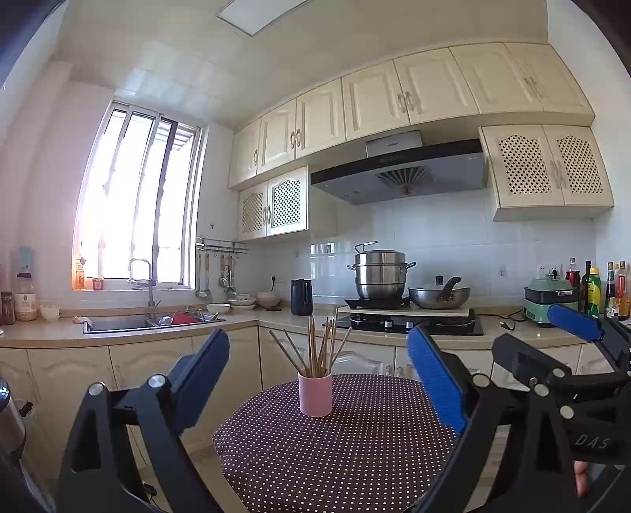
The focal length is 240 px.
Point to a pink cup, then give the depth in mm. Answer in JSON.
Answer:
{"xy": [314, 394], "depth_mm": 505}

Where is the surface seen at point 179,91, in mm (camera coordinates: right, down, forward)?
(-1031, -1283, 1248)

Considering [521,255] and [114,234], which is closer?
[521,255]

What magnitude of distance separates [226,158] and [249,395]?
73.45 inches

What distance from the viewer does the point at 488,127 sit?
0.864 metres

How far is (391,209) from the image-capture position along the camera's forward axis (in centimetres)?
153.4

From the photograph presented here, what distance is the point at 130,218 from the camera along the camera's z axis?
130.0 cm

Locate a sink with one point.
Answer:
(150, 322)

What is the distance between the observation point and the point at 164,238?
1.537 metres

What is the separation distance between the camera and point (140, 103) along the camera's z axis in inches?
47.95

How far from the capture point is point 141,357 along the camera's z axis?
787mm

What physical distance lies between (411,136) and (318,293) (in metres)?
1.297

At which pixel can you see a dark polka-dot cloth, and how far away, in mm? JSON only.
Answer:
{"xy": [355, 454], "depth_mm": 351}

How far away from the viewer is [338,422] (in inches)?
18.67

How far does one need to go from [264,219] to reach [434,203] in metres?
1.203

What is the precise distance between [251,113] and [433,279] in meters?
1.900

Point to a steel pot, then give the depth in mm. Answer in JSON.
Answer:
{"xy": [381, 274], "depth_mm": 1179}

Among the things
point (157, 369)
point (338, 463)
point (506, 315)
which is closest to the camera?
point (338, 463)

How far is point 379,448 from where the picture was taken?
0.360 m

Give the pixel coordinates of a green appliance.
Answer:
(546, 296)

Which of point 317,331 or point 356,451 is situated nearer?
point 356,451

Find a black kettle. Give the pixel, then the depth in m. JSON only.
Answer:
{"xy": [301, 296], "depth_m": 1.533}

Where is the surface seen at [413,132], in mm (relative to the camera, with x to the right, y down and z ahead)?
(501, -684, 1067)
